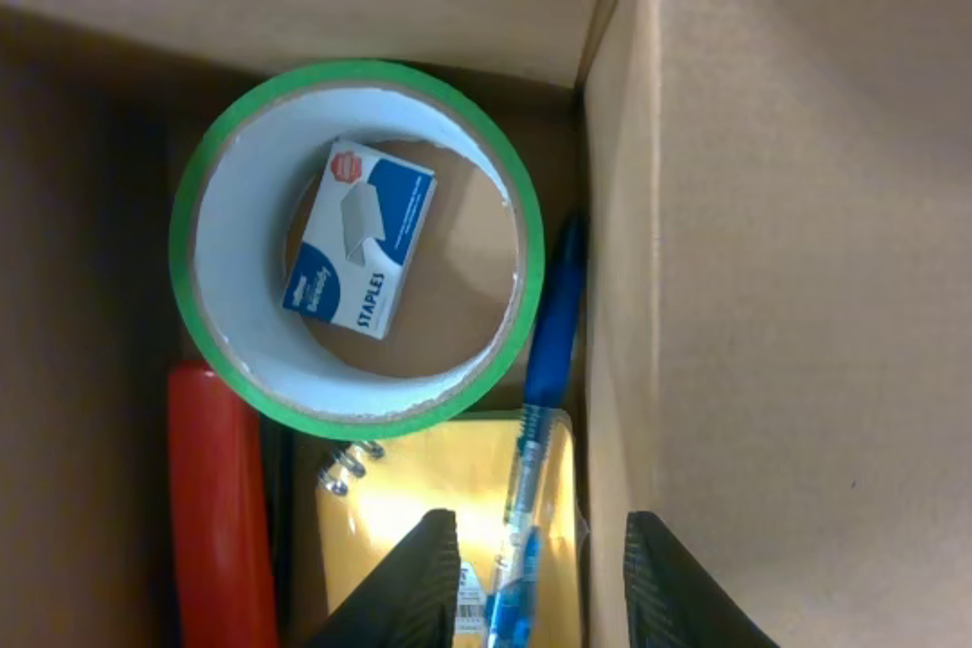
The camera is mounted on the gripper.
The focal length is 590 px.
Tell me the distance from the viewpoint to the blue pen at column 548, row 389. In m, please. I'd say 0.170m.
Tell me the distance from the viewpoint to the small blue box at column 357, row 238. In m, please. I'd say 0.171m.
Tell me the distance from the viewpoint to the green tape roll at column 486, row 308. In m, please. I'd say 0.189m.
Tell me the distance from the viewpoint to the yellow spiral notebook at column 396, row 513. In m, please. I'd say 0.176m.
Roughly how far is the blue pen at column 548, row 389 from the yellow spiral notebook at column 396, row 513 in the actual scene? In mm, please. Approximately 60mm.
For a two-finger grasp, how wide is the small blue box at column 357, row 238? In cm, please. Looks like 3.1cm.
